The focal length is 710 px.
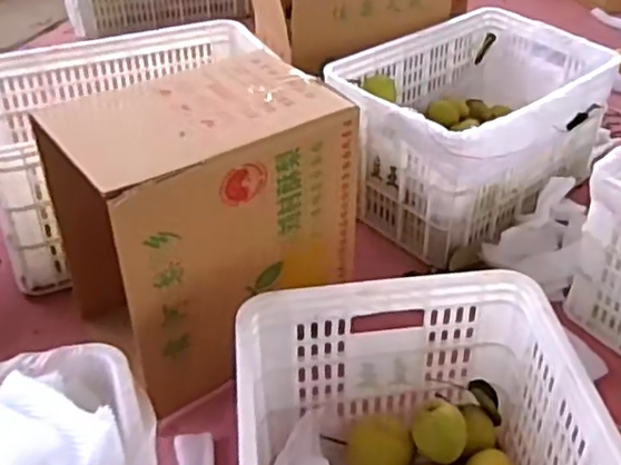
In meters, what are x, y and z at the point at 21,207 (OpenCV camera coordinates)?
(-0.431, -0.043, 1.135)

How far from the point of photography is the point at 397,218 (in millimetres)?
1294

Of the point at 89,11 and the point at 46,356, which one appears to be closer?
the point at 46,356

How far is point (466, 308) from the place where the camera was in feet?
2.834

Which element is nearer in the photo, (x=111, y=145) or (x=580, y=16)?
(x=111, y=145)

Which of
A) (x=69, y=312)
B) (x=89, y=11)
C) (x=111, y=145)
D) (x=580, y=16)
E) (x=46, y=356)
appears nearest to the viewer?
(x=46, y=356)

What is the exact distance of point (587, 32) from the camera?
2.111m

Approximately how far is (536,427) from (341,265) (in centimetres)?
39.0

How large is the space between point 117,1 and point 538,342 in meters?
1.616

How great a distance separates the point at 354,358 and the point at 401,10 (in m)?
0.896

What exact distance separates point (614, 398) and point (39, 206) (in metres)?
0.933

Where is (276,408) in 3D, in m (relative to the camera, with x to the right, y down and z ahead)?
(-0.037, 0.219, 0.925)

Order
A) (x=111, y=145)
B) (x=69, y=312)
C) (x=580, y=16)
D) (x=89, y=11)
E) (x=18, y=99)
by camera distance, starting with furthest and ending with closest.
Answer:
(x=580, y=16)
(x=89, y=11)
(x=18, y=99)
(x=69, y=312)
(x=111, y=145)

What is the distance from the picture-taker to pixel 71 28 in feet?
6.906

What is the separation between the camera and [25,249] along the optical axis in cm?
119.4

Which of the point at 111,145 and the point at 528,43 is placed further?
the point at 528,43

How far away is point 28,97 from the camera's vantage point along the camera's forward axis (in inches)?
54.56

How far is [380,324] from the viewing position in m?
0.865

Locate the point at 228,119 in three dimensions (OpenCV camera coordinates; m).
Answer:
(-0.102, -0.149, 0.929)

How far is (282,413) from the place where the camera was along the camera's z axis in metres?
0.944

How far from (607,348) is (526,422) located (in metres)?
0.295

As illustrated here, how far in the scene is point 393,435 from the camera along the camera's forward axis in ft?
2.995

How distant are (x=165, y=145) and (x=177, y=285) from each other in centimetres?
17.7
